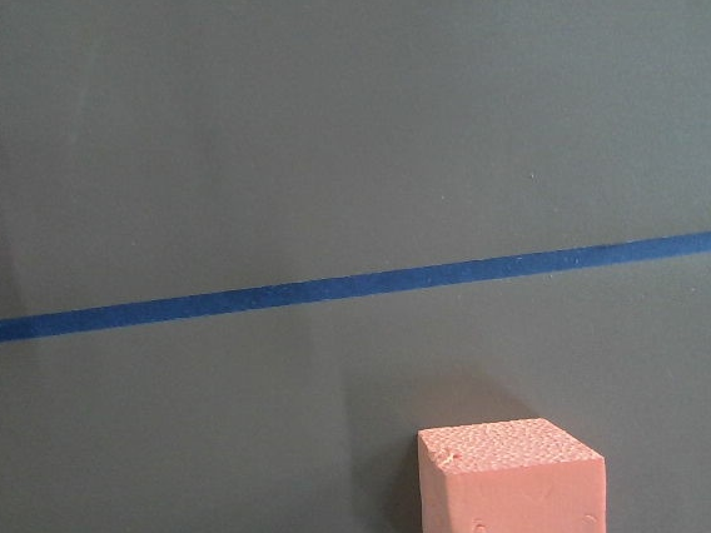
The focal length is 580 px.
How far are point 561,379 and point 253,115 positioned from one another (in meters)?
0.185

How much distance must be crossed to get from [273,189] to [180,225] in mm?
44

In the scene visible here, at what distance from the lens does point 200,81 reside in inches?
10.31

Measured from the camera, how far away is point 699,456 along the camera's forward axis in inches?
10.59

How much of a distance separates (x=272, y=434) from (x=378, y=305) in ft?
0.245

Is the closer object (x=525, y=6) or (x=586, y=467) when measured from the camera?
(x=586, y=467)

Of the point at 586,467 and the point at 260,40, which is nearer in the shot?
the point at 586,467

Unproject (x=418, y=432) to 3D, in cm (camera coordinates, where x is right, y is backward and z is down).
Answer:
(2.9, -26.1, 7.5)

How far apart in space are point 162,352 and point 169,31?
0.142 metres

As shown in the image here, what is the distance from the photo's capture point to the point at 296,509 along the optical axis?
0.258m

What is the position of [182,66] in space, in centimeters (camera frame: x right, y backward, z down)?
(-7.7, -26.2, -8.9)

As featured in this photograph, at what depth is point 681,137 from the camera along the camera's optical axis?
0.894 feet

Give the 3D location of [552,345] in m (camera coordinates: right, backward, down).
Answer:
(0.092, -0.267, 0.037)

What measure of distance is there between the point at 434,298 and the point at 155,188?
5.27 inches

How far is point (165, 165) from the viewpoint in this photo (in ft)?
0.854

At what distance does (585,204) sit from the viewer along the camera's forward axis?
26.9 cm

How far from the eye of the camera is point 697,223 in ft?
0.893

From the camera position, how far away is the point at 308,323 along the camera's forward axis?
26.1 cm

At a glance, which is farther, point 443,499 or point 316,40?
point 316,40

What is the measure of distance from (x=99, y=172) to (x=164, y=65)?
5.5cm

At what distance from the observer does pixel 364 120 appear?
26.5 centimetres
